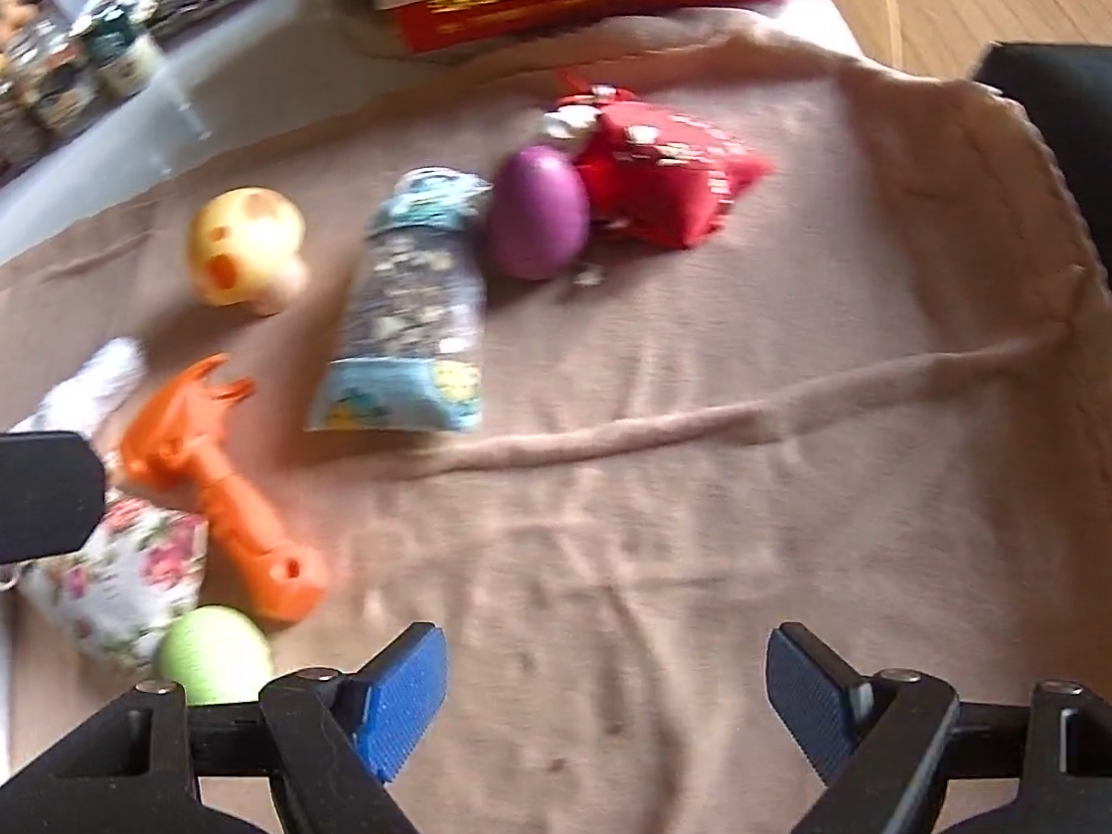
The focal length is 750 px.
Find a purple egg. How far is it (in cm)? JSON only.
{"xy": [537, 228], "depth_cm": 28.1}
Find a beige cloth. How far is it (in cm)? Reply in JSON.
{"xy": [868, 416], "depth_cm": 27.6}
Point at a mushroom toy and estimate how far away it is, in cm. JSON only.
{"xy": [243, 246], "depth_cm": 28.8}
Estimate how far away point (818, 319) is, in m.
0.294
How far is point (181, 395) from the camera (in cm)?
29.5
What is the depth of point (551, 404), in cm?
29.9
